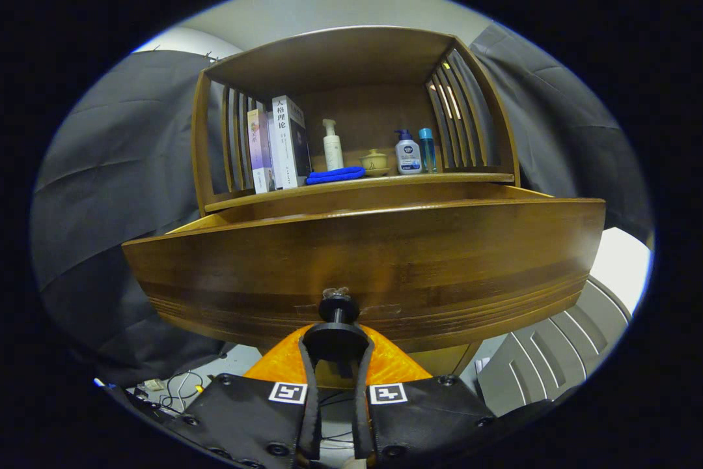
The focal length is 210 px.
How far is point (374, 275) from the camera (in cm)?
14.3
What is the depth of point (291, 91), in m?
0.498
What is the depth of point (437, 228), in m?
0.127
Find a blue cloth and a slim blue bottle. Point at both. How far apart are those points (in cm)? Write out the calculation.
Blue cloth: at (347, 173), depth ≈ 46.9 cm
Slim blue bottle: at (425, 134), depth ≈ 46.1 cm
Difference across the image ≈ 25.0 cm
Depth difference = 46.9 − 46.1 = 0.8 cm
Distance = √(difference across the image² + depth difference²) = √(25.0² + 0.8²) = 25.0 cm
